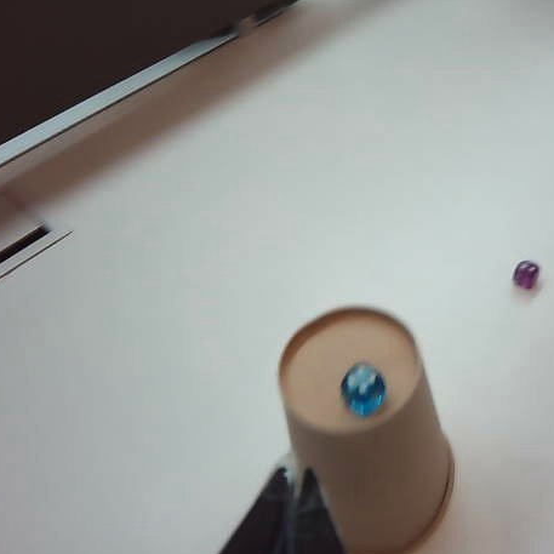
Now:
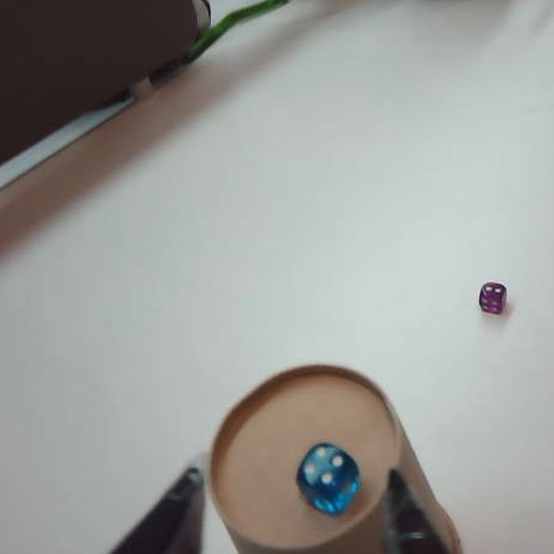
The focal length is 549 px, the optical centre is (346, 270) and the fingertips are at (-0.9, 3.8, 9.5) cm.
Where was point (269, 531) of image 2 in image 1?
[315, 416]
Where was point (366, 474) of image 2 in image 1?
[390, 391]
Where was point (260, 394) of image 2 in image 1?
[321, 322]
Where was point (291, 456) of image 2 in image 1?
[339, 368]
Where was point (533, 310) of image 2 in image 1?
out of view
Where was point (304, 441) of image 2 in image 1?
[350, 360]
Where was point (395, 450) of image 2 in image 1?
[414, 379]
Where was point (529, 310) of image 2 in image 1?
out of view
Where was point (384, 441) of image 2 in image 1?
[408, 371]
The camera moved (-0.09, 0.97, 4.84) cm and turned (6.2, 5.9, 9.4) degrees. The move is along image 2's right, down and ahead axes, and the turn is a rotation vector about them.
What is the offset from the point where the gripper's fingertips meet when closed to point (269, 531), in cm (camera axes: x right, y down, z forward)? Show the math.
Same point in image 1: (315, 416)
Lens distortion: small
With the camera's turn undone = (315, 416) rotated by (-6.2, -5.9, -9.4) degrees = (286, 491)
Disparity in y = 491 - 531 = -40 px
Pixels from centre = 491 - 270 = 221 px
Depth = (focal length · move down - pixels from centre · move ahead) / disparity = (549 · 0.97 - 221 · 4.84) / (-40) = (532.53 - 1069.64) / (-40) = -537.11 / (-40) = 13.4 cm
Right of the camera = (x - centre x) · depth / focal length = (269 - 346) · 13.4 / 549 = -1.9 cm
Down from the camera = (y - centre y) · depth / focal length = (531 - 270) · 13.4 / 549 = 6.4 cm
Offset = (right, down, depth) - fingertips = (-1.9, 6.4, 13.4) - (-0.9, 3.8, 9.5) = (-1.0, 2.6, 3.9) cm
Between the fingers? no
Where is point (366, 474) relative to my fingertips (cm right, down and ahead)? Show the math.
Same point in image 1: (390, 391)
Lens distortion: small
With the camera's turn undone = (390, 391) rotated by (-6.2, -5.9, -9.4) degrees = (359, 450)
Disparity in y = 450 - 474 = -24 px
Pixels from centre = 450 - 270 = 180 px
Depth = (focal length · move down - pixels from centre · move ahead) / disparity = (549 · 0.97 - 180 · 4.84) / (-24) = (532.53 - 871.2) / (-24) = -338.67 / (-24) = 14.1 cm
Right of the camera = (x - centre x) · depth / focal length = (366 - 346) · 14.1 / 549 = 0.5 cm
Down from the camera = (y - centre y) · depth / focal length = (474 - 270) · 14.1 / 549 = 5.2 cm
Offset = (right, down, depth) - fingertips = (0.5, 5.2, 14.1) - (-0.9, 3.8, 9.5) = (1.4, 1.4, 4.6) cm
Between the fingers? no
